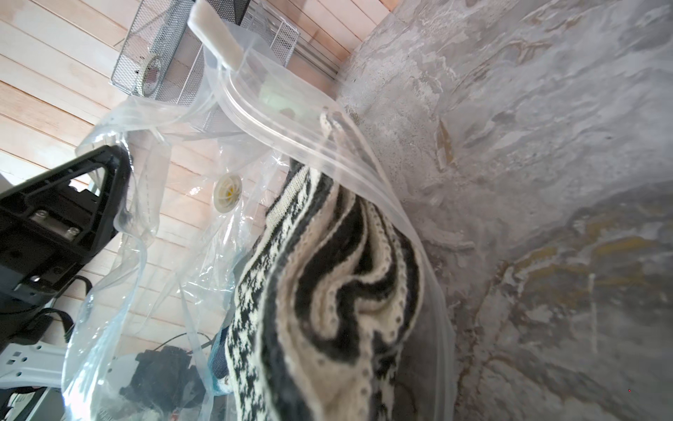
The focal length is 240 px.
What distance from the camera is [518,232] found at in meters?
0.11

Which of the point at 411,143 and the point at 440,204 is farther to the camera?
the point at 411,143

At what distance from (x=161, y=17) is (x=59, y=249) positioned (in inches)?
23.60

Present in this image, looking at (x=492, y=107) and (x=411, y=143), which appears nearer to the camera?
(x=492, y=107)

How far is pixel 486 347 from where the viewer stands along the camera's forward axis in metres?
0.11

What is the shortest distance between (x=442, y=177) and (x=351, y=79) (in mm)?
413

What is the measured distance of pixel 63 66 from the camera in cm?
56.8

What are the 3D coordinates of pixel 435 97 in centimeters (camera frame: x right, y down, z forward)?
(10.2, -9.3, 21.3)

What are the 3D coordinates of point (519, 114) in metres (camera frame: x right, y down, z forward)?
(0.113, -0.050, 0.135)

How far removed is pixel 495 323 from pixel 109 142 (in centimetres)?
27.0

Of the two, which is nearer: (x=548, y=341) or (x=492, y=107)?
(x=548, y=341)

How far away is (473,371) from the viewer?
0.11 meters

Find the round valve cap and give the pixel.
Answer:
(227, 192)

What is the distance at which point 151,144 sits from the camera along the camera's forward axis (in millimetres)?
198

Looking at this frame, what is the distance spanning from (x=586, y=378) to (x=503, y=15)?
216 mm

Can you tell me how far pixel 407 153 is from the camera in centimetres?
21.8

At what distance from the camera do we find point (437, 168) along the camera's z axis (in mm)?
176

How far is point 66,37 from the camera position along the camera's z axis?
56.0 cm
